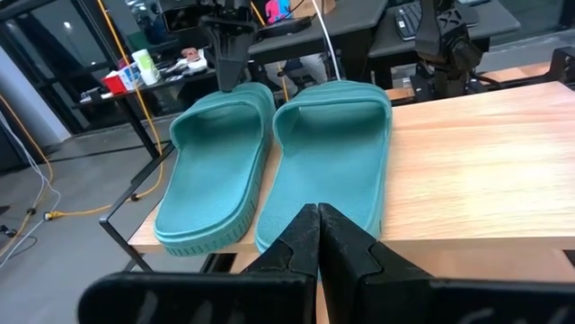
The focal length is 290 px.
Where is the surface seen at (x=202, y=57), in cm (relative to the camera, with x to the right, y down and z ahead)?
(-60.1, -73.9, 198.9)

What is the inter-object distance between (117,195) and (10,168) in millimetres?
2289

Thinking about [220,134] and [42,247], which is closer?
[220,134]

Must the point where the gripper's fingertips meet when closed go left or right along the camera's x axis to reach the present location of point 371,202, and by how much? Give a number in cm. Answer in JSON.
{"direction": "right", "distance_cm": 4.6}

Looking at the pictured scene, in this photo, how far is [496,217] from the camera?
0.605 ft

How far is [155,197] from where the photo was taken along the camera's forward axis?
2226 mm

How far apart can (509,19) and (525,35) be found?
2.891 metres

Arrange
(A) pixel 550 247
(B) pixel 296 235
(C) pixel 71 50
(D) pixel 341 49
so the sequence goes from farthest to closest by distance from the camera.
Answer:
1. (C) pixel 71 50
2. (D) pixel 341 49
3. (A) pixel 550 247
4. (B) pixel 296 235

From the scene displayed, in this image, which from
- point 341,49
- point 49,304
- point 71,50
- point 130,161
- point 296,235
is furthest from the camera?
point 71,50

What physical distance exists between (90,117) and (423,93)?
182.15 inches

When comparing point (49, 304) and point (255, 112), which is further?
point (49, 304)

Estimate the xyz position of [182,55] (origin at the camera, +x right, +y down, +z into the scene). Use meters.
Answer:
(-0.845, -0.862, 2.278)

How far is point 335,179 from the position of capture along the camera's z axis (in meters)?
0.226

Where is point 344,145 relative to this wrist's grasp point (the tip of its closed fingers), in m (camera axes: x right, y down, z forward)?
(0.036, -0.036, 0.138)

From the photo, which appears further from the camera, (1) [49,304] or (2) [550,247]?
(1) [49,304]

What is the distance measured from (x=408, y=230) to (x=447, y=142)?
0.110m

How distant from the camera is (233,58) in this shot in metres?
0.345

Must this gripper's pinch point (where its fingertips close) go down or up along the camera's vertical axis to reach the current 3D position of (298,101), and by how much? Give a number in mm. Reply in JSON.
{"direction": "up", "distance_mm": 75}

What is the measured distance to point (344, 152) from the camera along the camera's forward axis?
24.2 cm

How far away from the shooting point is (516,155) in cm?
22.3

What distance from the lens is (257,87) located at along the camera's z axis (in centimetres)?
34.6

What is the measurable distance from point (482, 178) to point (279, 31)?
2.975 feet

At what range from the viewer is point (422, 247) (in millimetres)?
190

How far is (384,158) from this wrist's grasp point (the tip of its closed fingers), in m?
0.131

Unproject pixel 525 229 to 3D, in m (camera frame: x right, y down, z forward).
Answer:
(0.141, 0.038, 0.173)

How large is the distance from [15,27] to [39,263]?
3.091 meters

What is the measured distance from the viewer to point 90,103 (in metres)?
2.128
